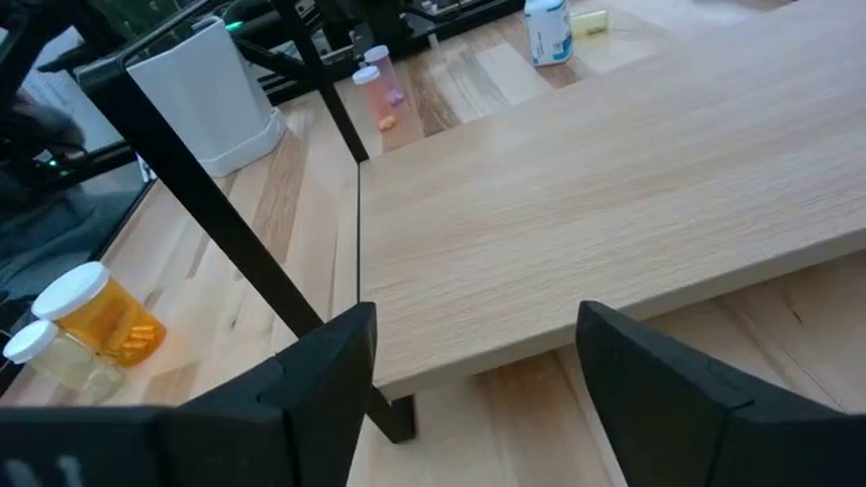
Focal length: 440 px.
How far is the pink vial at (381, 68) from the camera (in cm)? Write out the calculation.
Actual span ≈ 5.9 cm
Endpoints: (374, 48), (394, 104)
Span in pixels = √((394 - 374)² + (104 - 48)²) = 59 px
Depth = focal length · actual span / span in pixels = 440 · 5.9 / 59 = 44.0 cm
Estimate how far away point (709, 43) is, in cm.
29.8
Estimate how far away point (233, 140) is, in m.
0.504
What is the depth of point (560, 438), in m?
0.183
